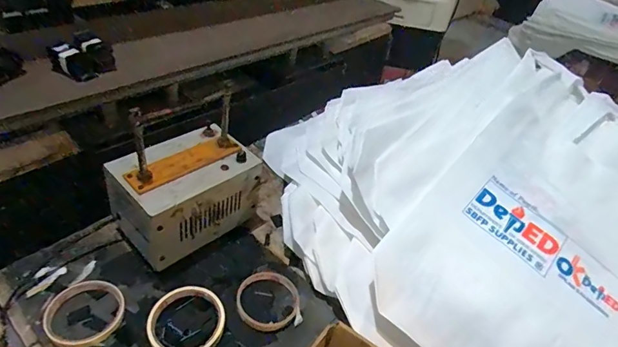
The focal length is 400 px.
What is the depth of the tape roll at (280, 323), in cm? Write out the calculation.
Edge pixels: (236, 301), (300, 301)
Physical span across the view ≈ 8.6 cm
Apparent span = 300 - 236 = 64 px
Depth = focal length × physical span / apparent span = 400 × 8.6 / 64 = 53.8 cm
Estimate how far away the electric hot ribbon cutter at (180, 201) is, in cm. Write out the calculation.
Edge pixels: (119, 227), (259, 157)
Physical span across the view ≈ 22.3 cm
Apparent span = √((259 - 119)² + (227 - 157)²) = 157 px
Depth = focal length × physical span / apparent span = 400 × 22.3 / 157 = 56.8 cm
